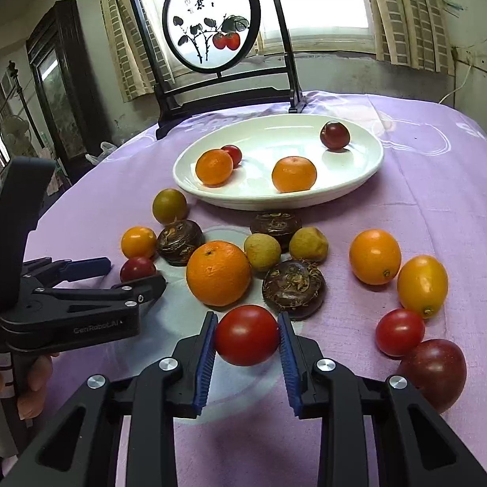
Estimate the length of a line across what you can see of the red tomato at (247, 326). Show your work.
Actual span ≈ 2.9 cm
Edge pixels: (247, 304), (247, 366)
Apparent span = 366 - 304 = 62 px
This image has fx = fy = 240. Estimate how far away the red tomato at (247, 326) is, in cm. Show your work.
Depth = focal length * actual span / apparent span = 240 * 2.9 / 62 = 11.2 cm
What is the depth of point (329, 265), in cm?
17.5
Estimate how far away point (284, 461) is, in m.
0.09
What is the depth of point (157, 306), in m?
0.18
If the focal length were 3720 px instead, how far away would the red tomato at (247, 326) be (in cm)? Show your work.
Depth = focal length * actual span / apparent span = 3720 * 2.9 / 62 = 174.0 cm
